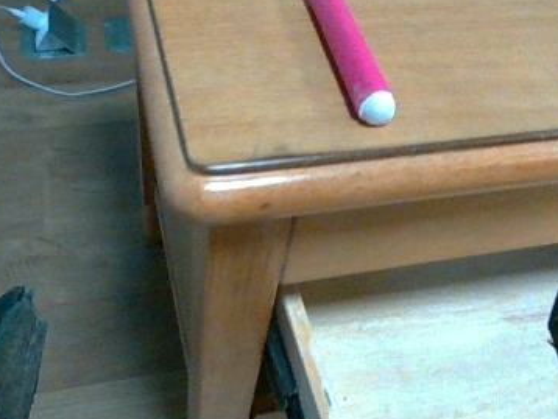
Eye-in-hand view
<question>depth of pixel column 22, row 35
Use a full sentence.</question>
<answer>The range from the camera to pixel column 22, row 35 is 113.8 cm.</answer>
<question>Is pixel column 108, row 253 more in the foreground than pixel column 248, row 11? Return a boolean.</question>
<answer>False</answer>
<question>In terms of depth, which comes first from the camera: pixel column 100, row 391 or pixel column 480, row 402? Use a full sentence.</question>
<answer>Pixel column 100, row 391 and pixel column 480, row 402 differ in depth, and the closer of them is pixel column 480, row 402.</answer>
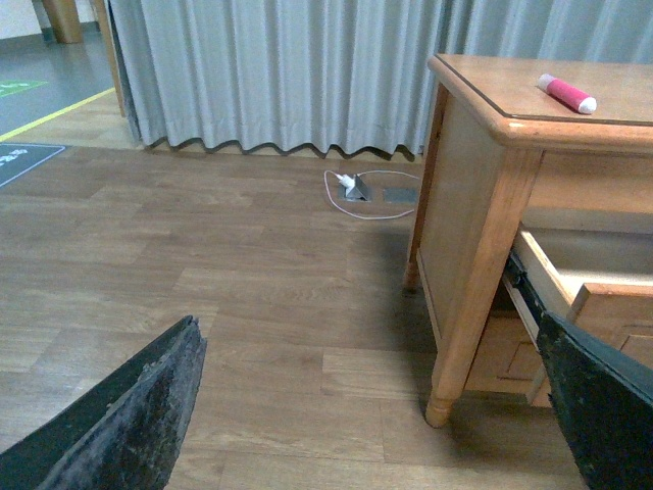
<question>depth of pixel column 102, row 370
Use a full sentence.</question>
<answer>The range from the camera to pixel column 102, row 370 is 76.6 cm.</answer>
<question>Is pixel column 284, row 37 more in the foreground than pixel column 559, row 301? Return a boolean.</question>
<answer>False</answer>
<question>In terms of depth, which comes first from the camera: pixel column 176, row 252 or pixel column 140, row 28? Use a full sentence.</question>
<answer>Pixel column 176, row 252 and pixel column 140, row 28 differ in depth, and the closer of them is pixel column 176, row 252.</answer>
